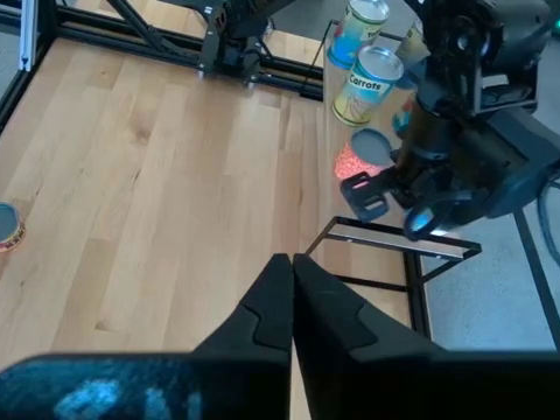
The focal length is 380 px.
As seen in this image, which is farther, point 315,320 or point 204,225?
point 204,225

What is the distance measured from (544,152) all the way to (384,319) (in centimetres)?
30.4

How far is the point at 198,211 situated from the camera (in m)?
0.622

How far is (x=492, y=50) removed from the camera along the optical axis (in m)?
0.296

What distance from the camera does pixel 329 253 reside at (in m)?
0.653

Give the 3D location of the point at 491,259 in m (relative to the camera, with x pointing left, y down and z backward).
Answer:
(-0.996, 0.235, -1.863)

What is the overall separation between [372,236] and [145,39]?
58.3cm

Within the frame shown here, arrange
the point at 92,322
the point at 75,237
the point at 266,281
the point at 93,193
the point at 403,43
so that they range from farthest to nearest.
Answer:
the point at 403,43 > the point at 93,193 > the point at 75,237 > the point at 92,322 > the point at 266,281

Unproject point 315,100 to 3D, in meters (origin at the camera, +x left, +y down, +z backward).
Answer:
(-0.076, -0.238, -0.831)

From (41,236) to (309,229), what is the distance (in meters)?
0.428

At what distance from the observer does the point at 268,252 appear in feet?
2.041

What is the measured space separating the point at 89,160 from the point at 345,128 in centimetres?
42.7

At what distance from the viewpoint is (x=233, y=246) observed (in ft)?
1.999

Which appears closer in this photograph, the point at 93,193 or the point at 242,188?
the point at 93,193

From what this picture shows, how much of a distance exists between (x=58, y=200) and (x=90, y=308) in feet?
0.606

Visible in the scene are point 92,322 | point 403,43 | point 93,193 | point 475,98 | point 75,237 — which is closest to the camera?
point 475,98

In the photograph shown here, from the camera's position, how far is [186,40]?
782mm

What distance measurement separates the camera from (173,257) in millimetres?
572

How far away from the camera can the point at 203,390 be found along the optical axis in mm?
33

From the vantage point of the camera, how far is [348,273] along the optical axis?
644mm

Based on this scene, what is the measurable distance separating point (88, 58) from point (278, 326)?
823 mm

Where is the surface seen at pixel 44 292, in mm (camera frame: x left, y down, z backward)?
(327, 115, -495)

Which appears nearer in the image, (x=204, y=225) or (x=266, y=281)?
(x=266, y=281)
